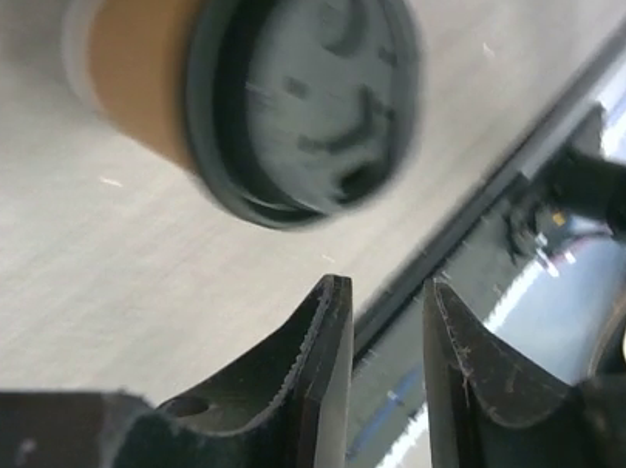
- the black lid seen at (x=308, y=74) horizontal offset from tool tip: left by 2.0 cm
